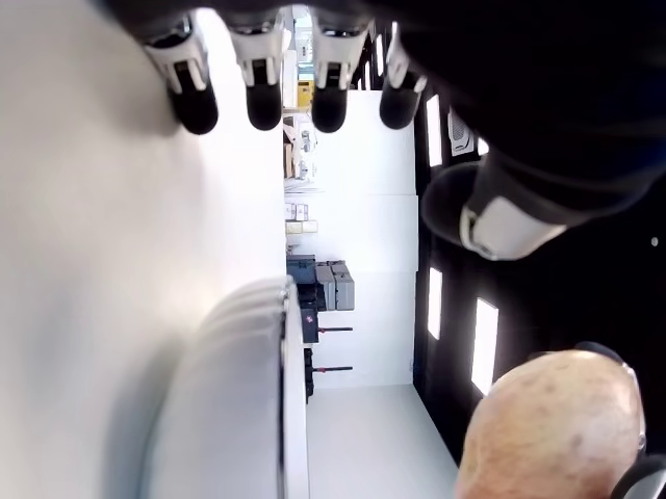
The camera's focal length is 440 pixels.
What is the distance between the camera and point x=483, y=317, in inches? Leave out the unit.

112.8

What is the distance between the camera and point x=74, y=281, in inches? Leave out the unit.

2.8

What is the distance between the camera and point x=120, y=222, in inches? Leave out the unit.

3.6

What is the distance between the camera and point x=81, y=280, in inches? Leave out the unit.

2.9

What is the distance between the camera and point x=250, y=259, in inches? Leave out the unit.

12.5

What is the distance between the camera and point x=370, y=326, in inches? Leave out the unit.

165.7

